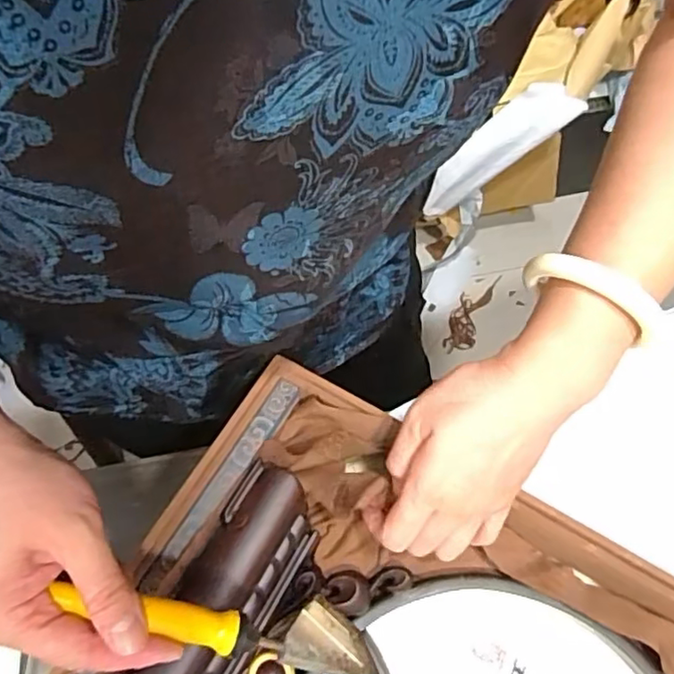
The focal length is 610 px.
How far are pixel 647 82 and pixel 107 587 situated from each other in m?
0.36

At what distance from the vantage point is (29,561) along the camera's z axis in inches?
10.87

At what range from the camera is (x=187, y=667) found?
0.38 m

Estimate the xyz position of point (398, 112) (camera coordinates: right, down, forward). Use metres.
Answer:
(0.021, -0.078, 0.207)

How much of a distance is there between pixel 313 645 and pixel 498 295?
132.5 centimetres

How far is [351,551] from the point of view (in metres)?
0.44

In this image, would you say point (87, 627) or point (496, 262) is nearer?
point (87, 627)

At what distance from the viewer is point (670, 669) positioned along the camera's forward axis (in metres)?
0.41

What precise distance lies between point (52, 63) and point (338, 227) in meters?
0.14

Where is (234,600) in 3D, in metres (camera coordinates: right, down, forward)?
(-0.066, 0.167, 0.393)

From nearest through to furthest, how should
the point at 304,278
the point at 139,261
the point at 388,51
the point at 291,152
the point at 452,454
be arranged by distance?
the point at 388,51 < the point at 291,152 < the point at 139,261 < the point at 304,278 < the point at 452,454

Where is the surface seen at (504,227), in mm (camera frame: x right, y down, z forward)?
(453, -299, 1646)

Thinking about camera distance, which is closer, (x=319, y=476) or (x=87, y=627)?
(x=87, y=627)

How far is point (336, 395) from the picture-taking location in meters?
0.42

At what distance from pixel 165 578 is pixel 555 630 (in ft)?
0.86

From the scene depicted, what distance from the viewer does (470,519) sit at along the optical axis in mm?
375

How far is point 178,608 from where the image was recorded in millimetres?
308

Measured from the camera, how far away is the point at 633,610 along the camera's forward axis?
415mm

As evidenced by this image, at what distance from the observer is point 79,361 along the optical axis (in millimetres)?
432

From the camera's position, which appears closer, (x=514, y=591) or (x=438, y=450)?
(x=438, y=450)

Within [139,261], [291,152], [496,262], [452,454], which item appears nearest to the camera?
[291,152]

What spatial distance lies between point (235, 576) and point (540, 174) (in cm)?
131.3

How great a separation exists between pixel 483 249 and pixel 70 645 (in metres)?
1.47
